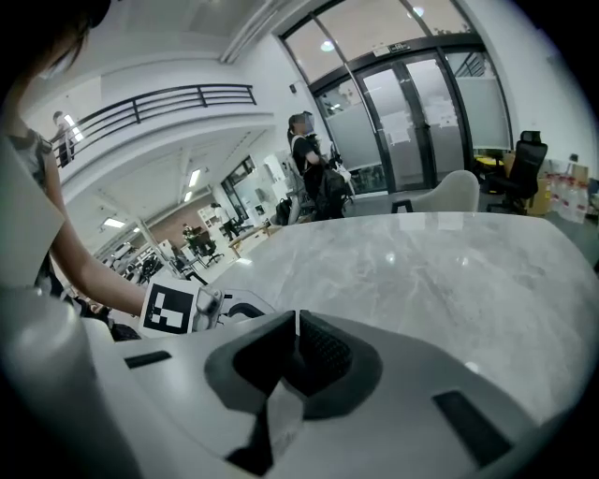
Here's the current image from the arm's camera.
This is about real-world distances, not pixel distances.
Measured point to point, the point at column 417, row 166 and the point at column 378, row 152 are 0.8 m apart.
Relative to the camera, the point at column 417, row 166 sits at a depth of 1.9 m.
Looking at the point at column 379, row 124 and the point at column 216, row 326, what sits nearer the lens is the point at column 216, row 326.
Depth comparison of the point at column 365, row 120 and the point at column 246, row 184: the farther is the point at column 246, row 184.
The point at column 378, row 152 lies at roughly 2.2 m from the camera.
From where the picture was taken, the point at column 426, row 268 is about 0.2 m away.
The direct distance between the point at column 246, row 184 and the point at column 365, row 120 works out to 3.9 m.
